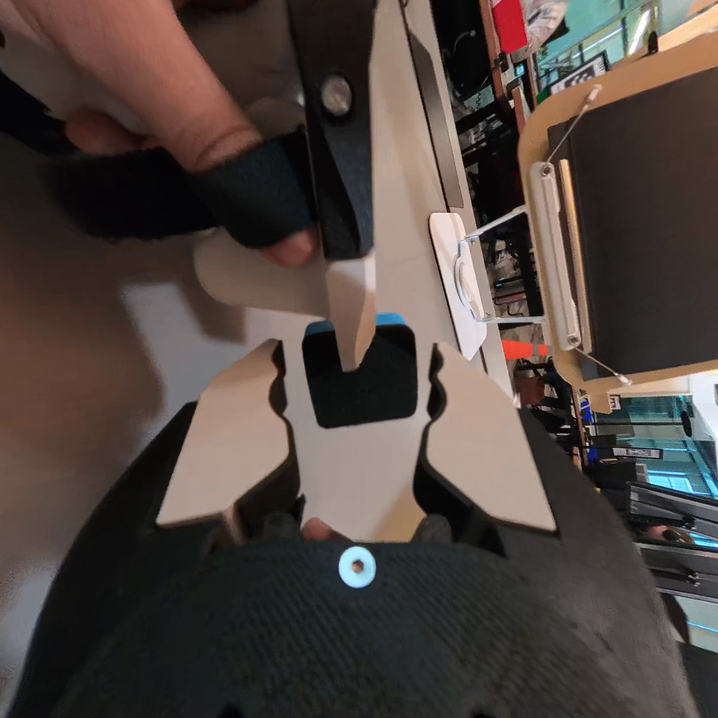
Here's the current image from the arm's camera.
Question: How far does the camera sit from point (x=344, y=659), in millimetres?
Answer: Close to 41mm.

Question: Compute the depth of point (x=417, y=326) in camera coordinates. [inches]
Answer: 13.8in from the camera.

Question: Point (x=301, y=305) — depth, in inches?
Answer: About 4.2in from the camera.

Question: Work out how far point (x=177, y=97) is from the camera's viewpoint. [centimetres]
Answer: I'd estimate 6.4cm.

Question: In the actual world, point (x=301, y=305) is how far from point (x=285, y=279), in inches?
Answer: Just about 0.4in.

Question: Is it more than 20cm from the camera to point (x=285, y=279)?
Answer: no

